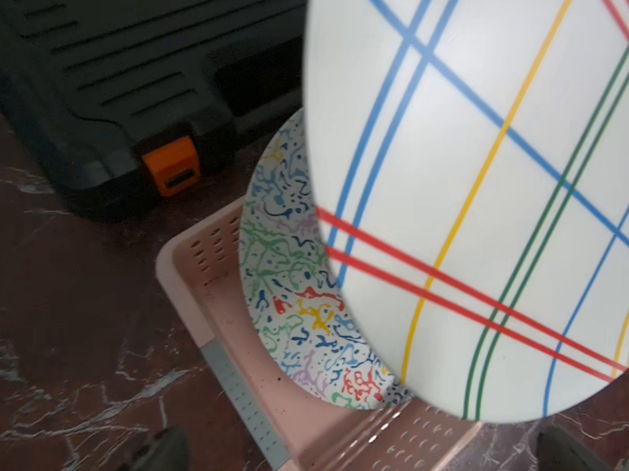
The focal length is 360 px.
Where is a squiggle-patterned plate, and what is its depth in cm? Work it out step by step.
Pixel: (313, 339)
Edges: (257, 164), (348, 407)
Size in the image = sqrt((348 - 257)^2 + (407 - 164)^2) = 259 px
Physical size: about 18.9 cm
Distance from the camera = focal length * physical size / size in the image = 360 * 18.9 / 259 = 26.3 cm
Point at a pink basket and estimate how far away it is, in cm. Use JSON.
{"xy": [356, 463], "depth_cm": 28.9}
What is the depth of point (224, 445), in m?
0.28
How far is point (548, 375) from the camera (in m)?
0.16
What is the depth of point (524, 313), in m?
0.15
